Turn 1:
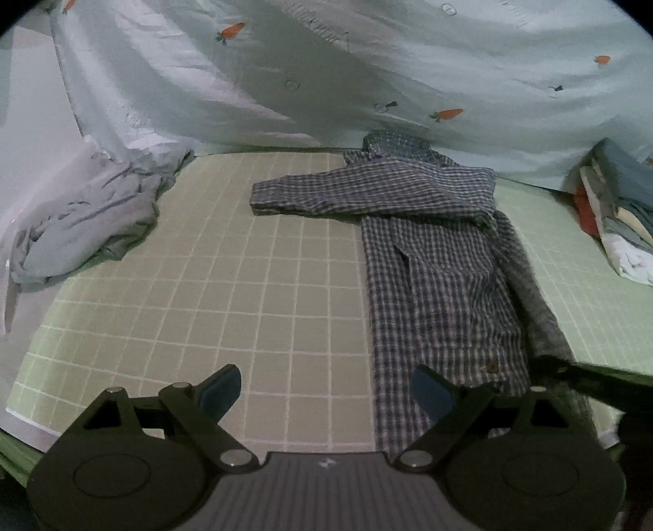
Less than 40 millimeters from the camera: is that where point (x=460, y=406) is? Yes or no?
No.

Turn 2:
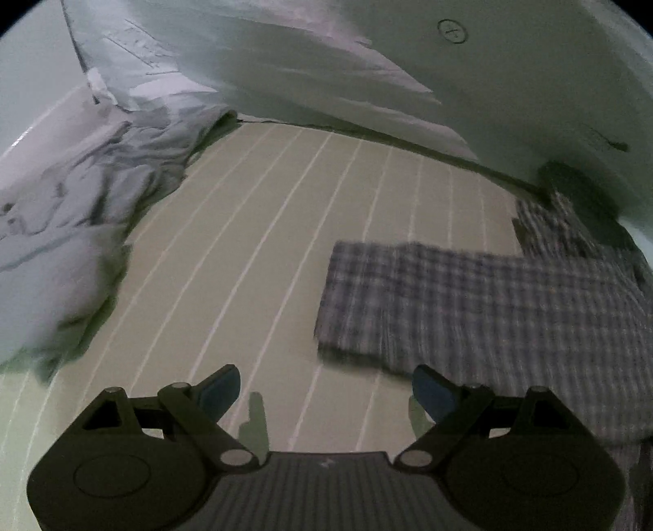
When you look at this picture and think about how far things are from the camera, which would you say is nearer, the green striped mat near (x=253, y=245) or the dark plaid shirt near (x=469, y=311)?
The dark plaid shirt.

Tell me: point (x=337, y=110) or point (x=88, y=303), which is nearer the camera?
Point (x=88, y=303).

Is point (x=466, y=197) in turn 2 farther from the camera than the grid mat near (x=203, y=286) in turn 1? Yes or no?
No.

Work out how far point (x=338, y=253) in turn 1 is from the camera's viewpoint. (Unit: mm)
About 409 millimeters.

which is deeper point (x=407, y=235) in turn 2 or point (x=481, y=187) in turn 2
Point (x=481, y=187) in turn 2.

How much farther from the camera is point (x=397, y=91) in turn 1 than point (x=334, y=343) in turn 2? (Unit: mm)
298 millimeters.

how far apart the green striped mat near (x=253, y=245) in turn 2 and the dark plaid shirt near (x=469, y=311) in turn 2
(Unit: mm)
About 170 millimeters.

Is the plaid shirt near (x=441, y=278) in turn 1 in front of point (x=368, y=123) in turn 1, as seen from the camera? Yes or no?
Yes.

